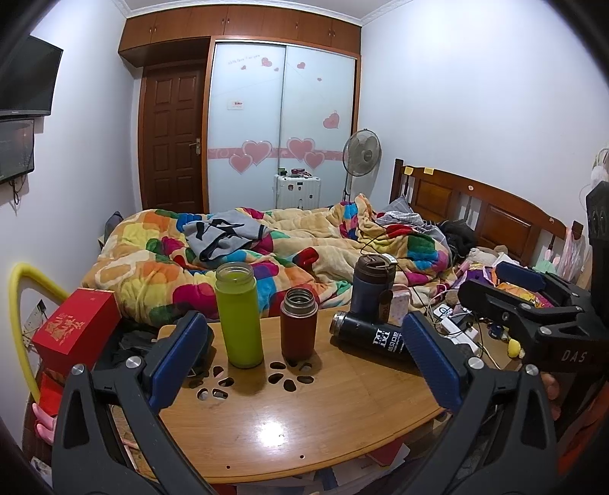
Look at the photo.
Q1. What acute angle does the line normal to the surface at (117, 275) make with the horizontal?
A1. 76 deg

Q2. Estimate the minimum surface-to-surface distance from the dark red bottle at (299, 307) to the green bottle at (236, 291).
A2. 3.3 cm

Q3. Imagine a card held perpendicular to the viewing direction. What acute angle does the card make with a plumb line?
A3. 22 deg

